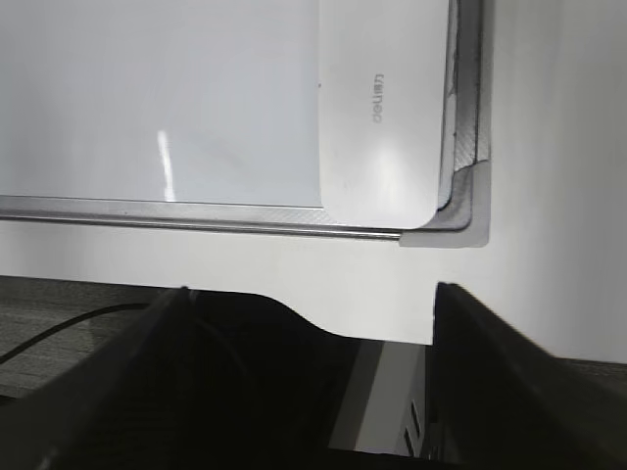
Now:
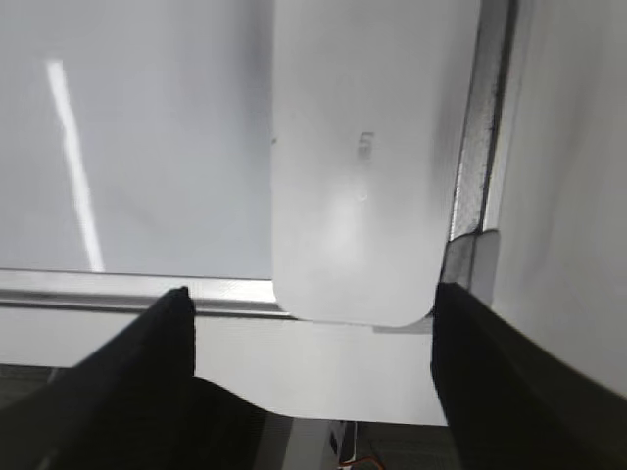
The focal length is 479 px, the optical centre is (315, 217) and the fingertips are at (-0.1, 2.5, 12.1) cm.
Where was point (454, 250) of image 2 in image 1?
[457, 178]
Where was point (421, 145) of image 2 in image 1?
[417, 81]
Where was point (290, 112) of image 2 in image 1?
[329, 61]
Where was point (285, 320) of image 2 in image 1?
[336, 238]
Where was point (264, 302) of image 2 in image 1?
[319, 223]
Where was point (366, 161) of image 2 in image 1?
[380, 94]
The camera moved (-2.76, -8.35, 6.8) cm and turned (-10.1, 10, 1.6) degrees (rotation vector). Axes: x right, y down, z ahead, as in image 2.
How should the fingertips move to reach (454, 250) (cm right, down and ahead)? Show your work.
Same point in image 1: (457, 178)
Lens distortion: small
Corrected for the turn = (457, 178) rotated by (10.1, -10, -1.6) degrees = (370, 91)
Shift in y = 91 − 250 = -159 px
Pixels from centre = 91 − 217 = -126 px
Depth = (focal length × move down − pixels from centre × move ahead) ÷ shift = (479 × (-8.35) − (-126) × 6.8) ÷ (-159) = (-3999.65 − (-856.8)) ÷ (-159) = -3142.85 ÷ (-159) = 19.8 cm
Right of the camera = (x − centre x) × depth ÷ focal length = (454 − 315) × 19.8 ÷ 479 = 5.7 cm
Down from the camera = (y − centre y) × depth ÷ focal length = (250 − 217) × 19.8 ÷ 479 = 1.4 cm
Offset = (right, down, depth) − fingertips = (5.7, 1.4, 19.8) − (-0.1, 2.5, 12.1) = (5.8, -1.1, 7.7) cm
Between the fingers? no
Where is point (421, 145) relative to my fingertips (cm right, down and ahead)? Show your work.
Same point in image 1: (417, 81)
Lens distortion: small
Corrected for the turn = (417, 81) rotated by (10.1, -10, -1.6) degrees = (331, -14)
Shift in y = -14 − 145 = -159 px
Pixels from centre = -14 − 217 = -231 px
Depth = (focal length × move down − pixels from centre × move ahead) ÷ shift = (479 × (-8.35) − (-231) × 6.8) ÷ (-159) = (-3999.65 − (-1570.8)) ÷ (-159) = -2428.85 ÷ (-159) = 15.3 cm
Right of the camera = (x − centre x) × depth ÷ focal length = (421 − 315) × 15.3 ÷ 479 = 3.4 cm
Down from the camera = (y − centre y) × depth ÷ focal length = (145 − 217) × 15.3 ÷ 479 = -2.3 cm
Offset = (right, down, depth) − fingertips = (3.4, -2.3, 15.3) − (-0.1, 2.5, 12.1) = (3.5, -4.8, 3.2) cm
Between the fingers? no
